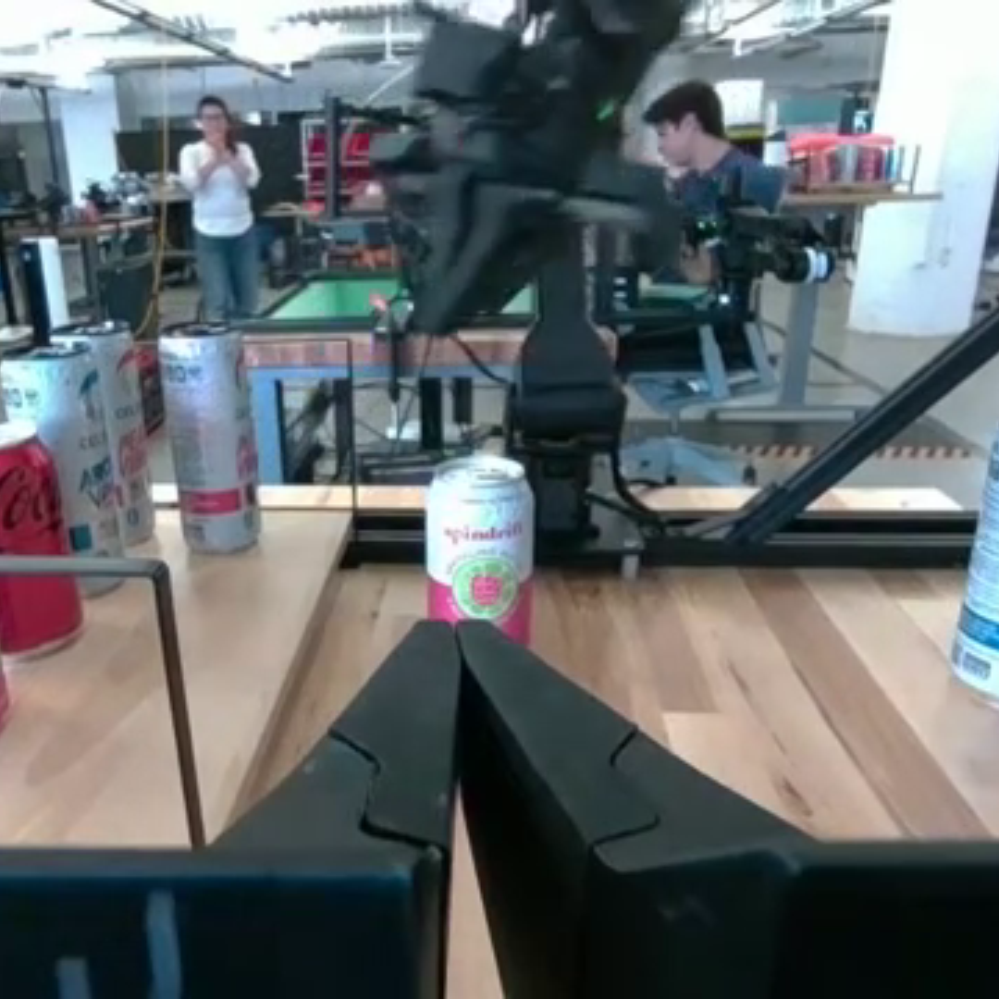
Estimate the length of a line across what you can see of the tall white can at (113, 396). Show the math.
Real span ≈ 13.5 cm
Edges: (89, 327), (151, 505)
Apparent span = √((151 − 89)² + (505 − 327)²) = 188 px
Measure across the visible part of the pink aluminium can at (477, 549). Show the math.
Real span ≈ 6.3 cm
Edges: (425, 549), (531, 549)
Apparent span = 531 − 425 = 106 px
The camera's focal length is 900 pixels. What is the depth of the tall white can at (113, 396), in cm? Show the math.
Distance = focal length × real span / apparent span = 900 × 13.5 / 188 = 64.6 cm
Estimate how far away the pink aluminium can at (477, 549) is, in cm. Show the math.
Distance = focal length × real span / apparent span = 900 × 6.3 / 106 = 53.5 cm
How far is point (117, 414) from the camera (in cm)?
59.7
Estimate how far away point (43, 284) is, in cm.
390.7
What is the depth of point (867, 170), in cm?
351.5
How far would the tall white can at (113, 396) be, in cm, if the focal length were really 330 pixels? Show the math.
Distance = focal length × real span / apparent span = 330 × 13.5 / 188 = 23.7 cm
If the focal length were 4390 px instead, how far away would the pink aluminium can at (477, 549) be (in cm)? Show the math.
Distance = focal length × real span / apparent span = 4390 × 6.3 / 106 = 260.9 cm
